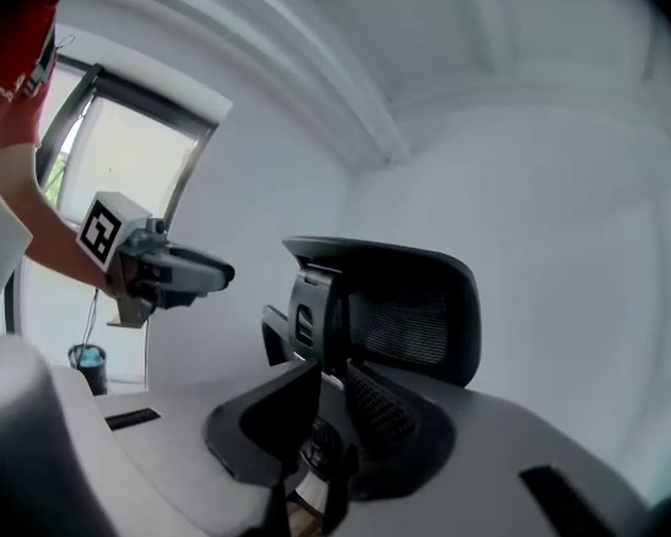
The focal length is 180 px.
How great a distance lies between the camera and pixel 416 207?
4.065 feet

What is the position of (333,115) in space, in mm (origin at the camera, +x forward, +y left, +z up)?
(1067, 17, 1068)

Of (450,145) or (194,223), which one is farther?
(450,145)

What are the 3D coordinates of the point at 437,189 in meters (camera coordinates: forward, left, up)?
(1.168, -0.734, 0.565)

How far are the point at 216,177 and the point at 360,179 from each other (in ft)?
4.029

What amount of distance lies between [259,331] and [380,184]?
1.465 m

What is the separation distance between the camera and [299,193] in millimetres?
1235

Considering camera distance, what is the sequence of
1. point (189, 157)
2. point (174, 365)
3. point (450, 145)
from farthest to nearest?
1. point (450, 145)
2. point (189, 157)
3. point (174, 365)

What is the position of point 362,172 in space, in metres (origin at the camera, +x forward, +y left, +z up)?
(1.620, -0.257, 0.914)

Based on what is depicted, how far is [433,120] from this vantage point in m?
1.291

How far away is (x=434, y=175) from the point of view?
3.928ft

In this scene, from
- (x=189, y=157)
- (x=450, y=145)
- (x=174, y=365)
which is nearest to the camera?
(x=174, y=365)

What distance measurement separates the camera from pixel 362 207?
1516 millimetres

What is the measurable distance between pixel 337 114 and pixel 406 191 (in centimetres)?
75.9

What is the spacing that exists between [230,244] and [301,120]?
102.8cm

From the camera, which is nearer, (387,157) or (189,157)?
(189,157)

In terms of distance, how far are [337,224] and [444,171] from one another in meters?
0.964

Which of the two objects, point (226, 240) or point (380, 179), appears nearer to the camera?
point (226, 240)

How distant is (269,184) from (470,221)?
128.6 centimetres

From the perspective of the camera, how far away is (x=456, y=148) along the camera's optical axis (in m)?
1.117

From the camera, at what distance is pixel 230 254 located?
3.061ft

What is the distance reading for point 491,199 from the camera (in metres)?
0.926

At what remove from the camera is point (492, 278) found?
33.99 inches
